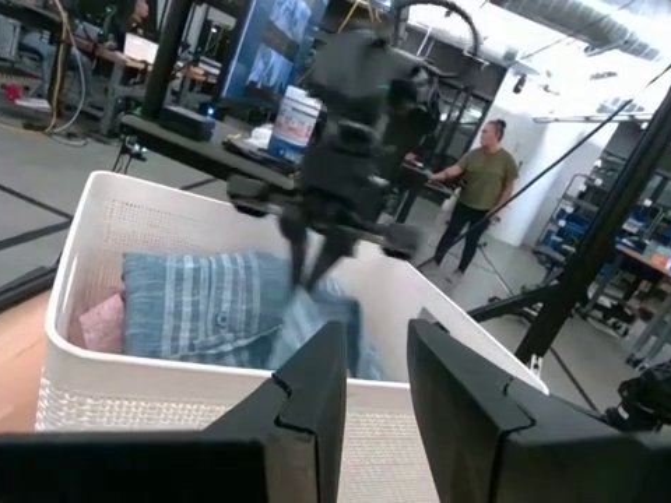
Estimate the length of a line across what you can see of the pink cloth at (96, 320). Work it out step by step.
True size ≈ 3.6 cm
Edge pixels: (78, 320), (123, 320)
Size in pixels = 123 - 78 = 45 px
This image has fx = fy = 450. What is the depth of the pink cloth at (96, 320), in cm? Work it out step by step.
Distance from the camera = focal length · true size / size in pixels = 450 · 3.6 / 45 = 36.0 cm
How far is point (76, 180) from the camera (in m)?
3.439
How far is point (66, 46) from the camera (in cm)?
438.6
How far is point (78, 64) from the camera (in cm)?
458.5
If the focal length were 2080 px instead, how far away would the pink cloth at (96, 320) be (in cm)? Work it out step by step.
Distance from the camera = focal length · true size / size in pixels = 2080 · 3.6 / 45 = 166.4 cm
